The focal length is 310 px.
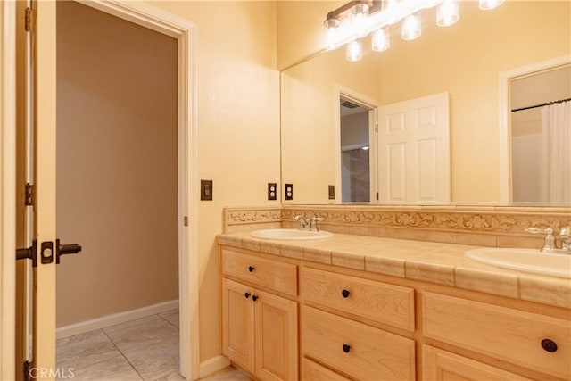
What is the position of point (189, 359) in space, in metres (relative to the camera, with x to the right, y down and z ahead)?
(-0.54, 0.95, 1.75)

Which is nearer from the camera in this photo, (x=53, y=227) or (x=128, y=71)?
(x=53, y=227)

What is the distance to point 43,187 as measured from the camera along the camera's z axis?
0.82 meters

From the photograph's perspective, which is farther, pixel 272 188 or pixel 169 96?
pixel 169 96

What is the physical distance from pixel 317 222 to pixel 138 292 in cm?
177

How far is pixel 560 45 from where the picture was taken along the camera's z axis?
126 cm

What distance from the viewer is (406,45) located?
5.67 ft

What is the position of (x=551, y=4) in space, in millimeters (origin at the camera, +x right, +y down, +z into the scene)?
(1107, -775, 1286)

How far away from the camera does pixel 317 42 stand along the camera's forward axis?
206 centimetres

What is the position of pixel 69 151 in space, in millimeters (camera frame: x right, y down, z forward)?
(-1649, -299, 2359)

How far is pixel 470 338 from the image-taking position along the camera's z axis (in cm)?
88

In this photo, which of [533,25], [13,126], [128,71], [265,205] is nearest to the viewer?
[13,126]

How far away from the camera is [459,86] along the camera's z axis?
4.95 feet

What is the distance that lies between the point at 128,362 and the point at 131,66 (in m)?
2.33

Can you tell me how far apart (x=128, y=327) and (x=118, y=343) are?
0.29 m

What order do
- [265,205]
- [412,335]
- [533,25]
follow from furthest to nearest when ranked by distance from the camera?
[265,205] → [533,25] → [412,335]

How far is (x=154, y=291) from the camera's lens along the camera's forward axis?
281 centimetres

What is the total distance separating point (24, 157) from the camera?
0.90 m

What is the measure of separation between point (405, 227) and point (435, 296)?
668mm

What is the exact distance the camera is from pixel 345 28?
1925mm

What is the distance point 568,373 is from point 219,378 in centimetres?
161

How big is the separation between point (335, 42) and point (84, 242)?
237cm

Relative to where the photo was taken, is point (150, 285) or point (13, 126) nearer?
point (13, 126)
